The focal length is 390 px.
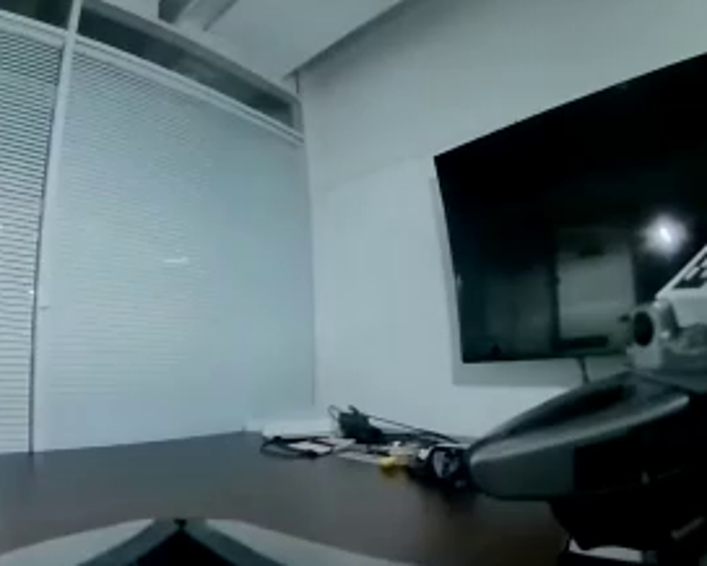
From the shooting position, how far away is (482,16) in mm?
1625

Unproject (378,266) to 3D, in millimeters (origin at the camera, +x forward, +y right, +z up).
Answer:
(1813, 108, 73)

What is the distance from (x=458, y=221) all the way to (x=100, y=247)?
1235 millimetres

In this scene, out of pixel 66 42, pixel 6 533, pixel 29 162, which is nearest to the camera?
pixel 6 533

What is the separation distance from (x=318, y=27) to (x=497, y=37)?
0.829 meters

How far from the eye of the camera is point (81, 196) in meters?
1.084

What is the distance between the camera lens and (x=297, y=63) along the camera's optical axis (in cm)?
206.5

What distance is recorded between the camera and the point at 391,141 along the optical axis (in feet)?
6.110

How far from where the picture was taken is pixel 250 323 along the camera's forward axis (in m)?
1.620

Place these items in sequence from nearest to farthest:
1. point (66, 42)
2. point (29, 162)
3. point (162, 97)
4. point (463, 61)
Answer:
point (29, 162)
point (66, 42)
point (162, 97)
point (463, 61)

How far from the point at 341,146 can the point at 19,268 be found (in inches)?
63.36

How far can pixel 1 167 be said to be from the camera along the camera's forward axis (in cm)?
85.5

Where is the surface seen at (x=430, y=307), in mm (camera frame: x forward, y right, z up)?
(1635, 299, -93)

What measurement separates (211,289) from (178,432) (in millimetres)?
574

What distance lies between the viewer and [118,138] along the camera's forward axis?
123.8cm

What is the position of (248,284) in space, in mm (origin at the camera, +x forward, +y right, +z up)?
(1642, -434, -2)

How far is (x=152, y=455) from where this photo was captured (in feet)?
3.182

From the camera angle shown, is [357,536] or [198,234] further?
[198,234]

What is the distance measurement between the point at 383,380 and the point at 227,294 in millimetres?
743

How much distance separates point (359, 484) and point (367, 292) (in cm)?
101.0

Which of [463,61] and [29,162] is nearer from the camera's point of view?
[29,162]

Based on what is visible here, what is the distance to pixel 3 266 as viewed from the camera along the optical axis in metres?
0.828

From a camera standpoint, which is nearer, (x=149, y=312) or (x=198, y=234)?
(x=149, y=312)
